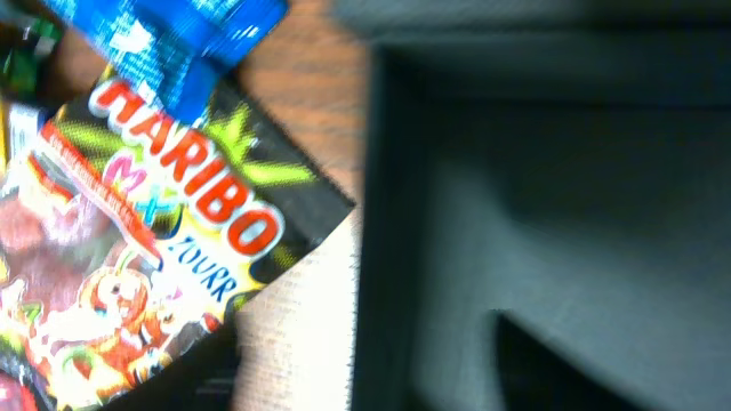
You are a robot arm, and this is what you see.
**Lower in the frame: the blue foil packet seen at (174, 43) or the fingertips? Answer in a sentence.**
The fingertips are lower in the frame.

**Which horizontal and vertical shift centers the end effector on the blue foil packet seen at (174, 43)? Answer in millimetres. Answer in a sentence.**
Go 64 mm left and 69 mm up.

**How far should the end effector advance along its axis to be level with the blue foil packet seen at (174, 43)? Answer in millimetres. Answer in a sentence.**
The blue foil packet seen at (174, 43) is 64 mm ahead.

